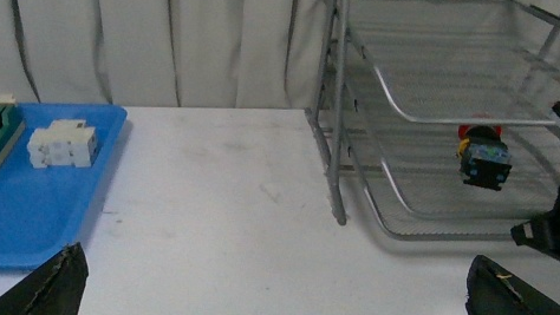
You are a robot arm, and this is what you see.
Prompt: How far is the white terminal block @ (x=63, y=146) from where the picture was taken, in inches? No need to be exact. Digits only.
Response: 24

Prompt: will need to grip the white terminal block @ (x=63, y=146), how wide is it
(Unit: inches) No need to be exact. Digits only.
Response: 3

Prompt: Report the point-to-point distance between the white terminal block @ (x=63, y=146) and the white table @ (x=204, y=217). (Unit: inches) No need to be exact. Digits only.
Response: 8

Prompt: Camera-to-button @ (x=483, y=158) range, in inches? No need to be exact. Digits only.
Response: 17

